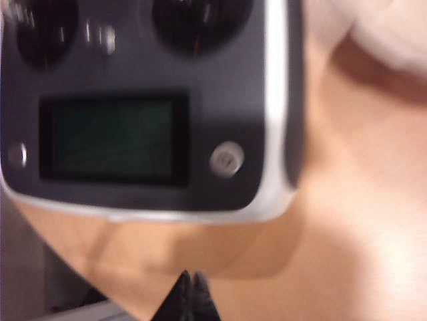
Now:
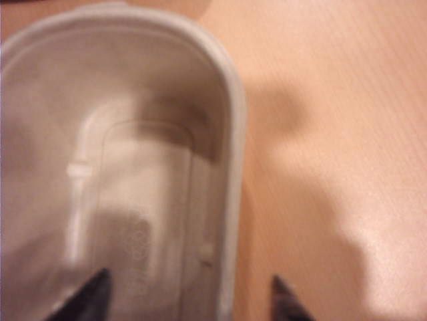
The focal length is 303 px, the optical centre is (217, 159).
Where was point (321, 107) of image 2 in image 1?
out of view
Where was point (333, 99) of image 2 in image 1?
out of view
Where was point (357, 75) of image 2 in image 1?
out of view
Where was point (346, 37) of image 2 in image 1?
out of view
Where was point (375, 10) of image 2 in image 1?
out of view
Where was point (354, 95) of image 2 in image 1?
out of view
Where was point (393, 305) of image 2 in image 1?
out of view
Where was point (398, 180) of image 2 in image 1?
out of view
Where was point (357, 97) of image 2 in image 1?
out of view
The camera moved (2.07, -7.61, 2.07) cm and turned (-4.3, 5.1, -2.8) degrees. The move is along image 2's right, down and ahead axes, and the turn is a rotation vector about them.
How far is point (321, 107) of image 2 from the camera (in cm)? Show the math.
In image 1: out of view, so can't triangulate
Depth ≈ 13.6 cm
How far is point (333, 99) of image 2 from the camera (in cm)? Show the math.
In image 1: out of view, so can't triangulate
Depth ≈ 13.5 cm
